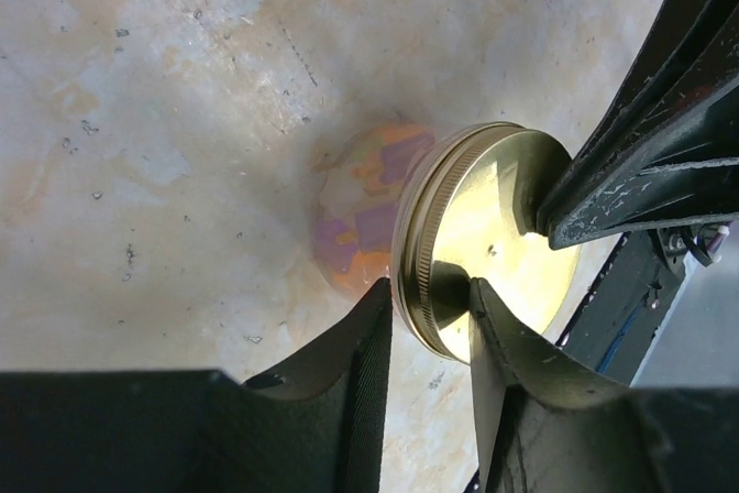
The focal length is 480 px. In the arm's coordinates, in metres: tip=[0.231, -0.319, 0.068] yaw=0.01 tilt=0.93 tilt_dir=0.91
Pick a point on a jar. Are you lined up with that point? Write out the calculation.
Jar: at (433, 193)
Where the gripper would land, going straight down: (429, 290)
Offset right in the picture ~ -0.003 m
Offset up in the picture ~ 0.031 m
Picture right, in the arm's axes = (cos(yaw), sin(yaw)) = (cos(0.01), sin(0.01)) = (1.000, 0.010)
Picture up, in the arm's axes = (-sin(yaw), cos(yaw)) = (-0.010, 1.000)
Move = offset right * picture right + offset up * picture up = -0.003 * (1.000, 0.010) + 0.031 * (-0.010, 1.000) = (-0.003, 0.031) m
Goal = tip + move = (0.231, -0.319) + (-0.003, 0.031) = (0.228, -0.288) m
Distance to move = sqrt((-0.003)**2 + 0.031**2) = 0.031 m
Lined up (within 0.02 m)? 0.031 >= 0.02, so no
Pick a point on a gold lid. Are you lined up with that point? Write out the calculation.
Gold lid: at (472, 237)
Where the gripper would land, going straight down: (429, 290)
Offset right in the picture ~ 0.009 m
Offset up in the picture ~ 0.017 m
Picture right, in the arm's axes = (cos(yaw), sin(yaw)) = (cos(0.01), sin(0.01)) = (1.000, 0.010)
Picture up, in the arm's axes = (-sin(yaw), cos(yaw)) = (-0.010, 1.000)
Move = offset right * picture right + offset up * picture up = 0.009 * (1.000, 0.010) + 0.017 * (-0.010, 1.000) = (0.009, 0.017) m
Goal = tip + move = (0.231, -0.319) + (0.009, 0.017) = (0.240, -0.302) m
Distance to move = sqrt(0.009**2 + 0.017**2) = 0.019 m
Lined up (within 0.02 m)? 0.019 < 0.02, so yes
